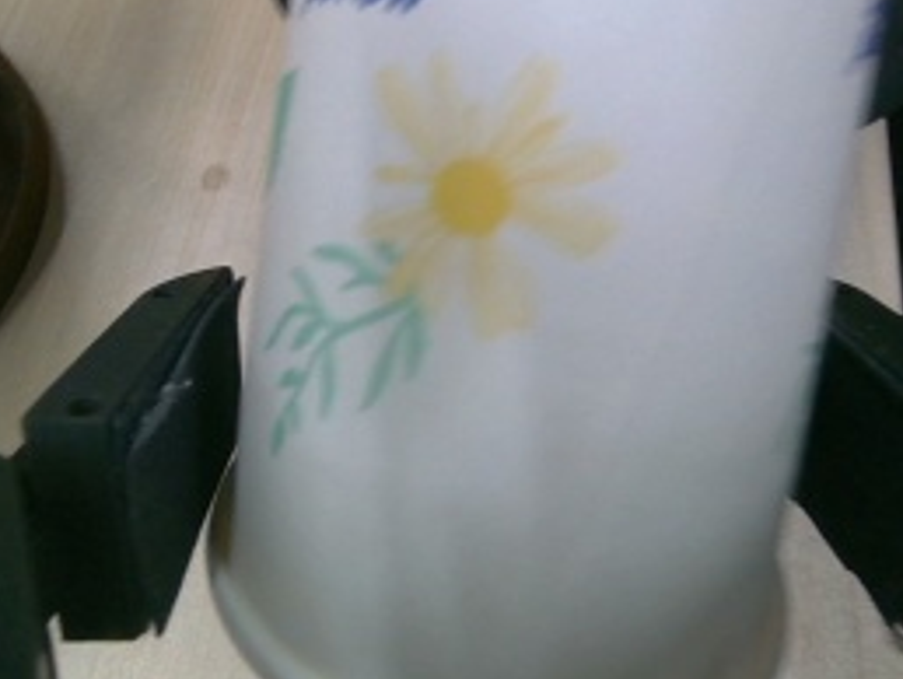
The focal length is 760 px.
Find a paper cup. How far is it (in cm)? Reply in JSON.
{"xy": [586, 12], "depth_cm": 5.0}
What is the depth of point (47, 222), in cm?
16.3
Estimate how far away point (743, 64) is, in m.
0.052
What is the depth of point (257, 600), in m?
0.069
